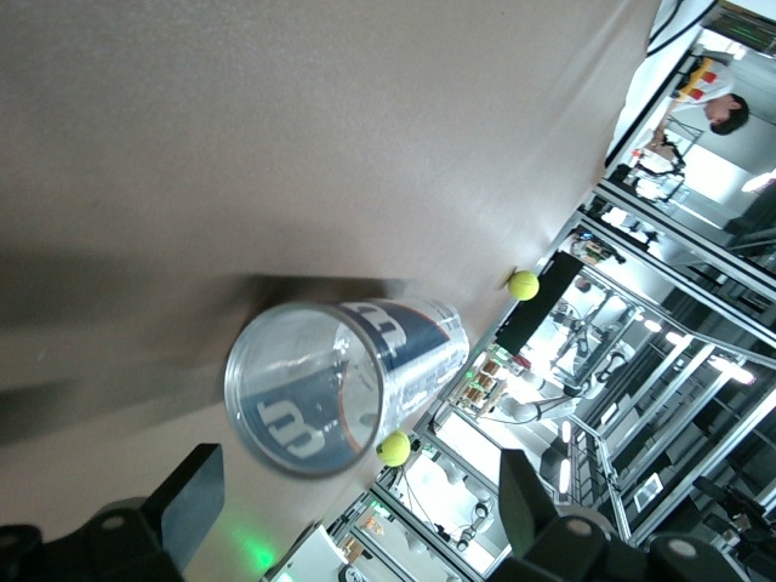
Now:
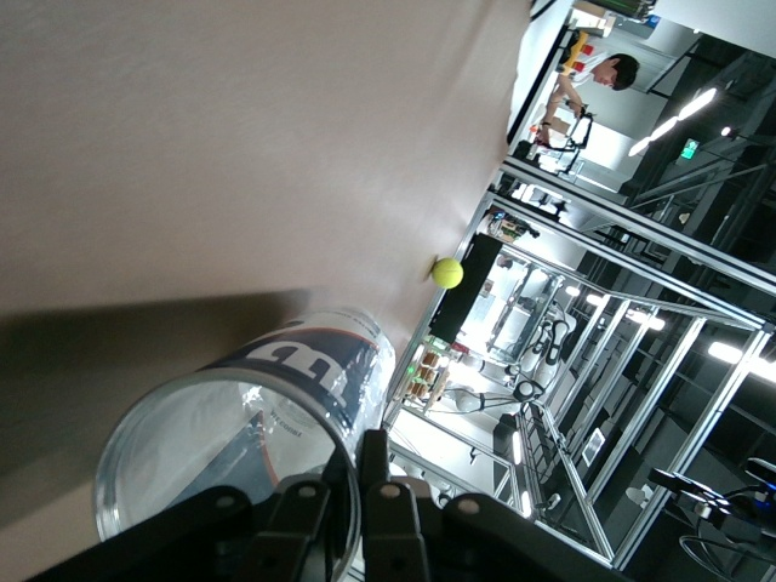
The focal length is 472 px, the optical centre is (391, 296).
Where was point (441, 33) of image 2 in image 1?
[558, 74]
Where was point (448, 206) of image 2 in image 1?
[535, 222]
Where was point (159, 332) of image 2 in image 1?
[309, 293]
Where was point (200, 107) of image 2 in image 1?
[376, 140]
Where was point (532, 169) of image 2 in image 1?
[627, 195]
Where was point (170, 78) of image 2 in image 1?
[365, 122]
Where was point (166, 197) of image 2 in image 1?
[341, 199]
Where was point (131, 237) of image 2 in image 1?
[315, 224]
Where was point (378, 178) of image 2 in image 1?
[480, 194]
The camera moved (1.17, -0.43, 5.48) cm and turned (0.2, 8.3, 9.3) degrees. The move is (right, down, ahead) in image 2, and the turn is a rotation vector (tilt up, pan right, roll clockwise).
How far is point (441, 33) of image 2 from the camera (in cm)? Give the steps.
Match in image 1: (558, 74)
Lens distortion: small
Corrected for the turn = (558, 74) rotated by (-0.2, -8.3, -9.3) degrees = (448, 66)
Disparity in y = 66 - 33 = 33 px
Pixels from centre = 66 - 296 = -230 px
Depth = (focal length × move down - pixels from centre × move ahead) / disparity = (472 × (-0.43) - (-230) × 5.48) / 33 = (-202.96 - (-1260.4)) / 33 = 1057.44 / 33 = 32.0 cm
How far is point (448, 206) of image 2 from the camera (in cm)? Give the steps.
Match in image 1: (535, 222)
Lens distortion: small
Corrected for the turn = (535, 222) rotated by (-0.2, -8.3, -9.3) degrees = (450, 210)
Disparity in y = 210 - 206 = 4 px, too small to triangulate
Depth ≈ 76.2 cm
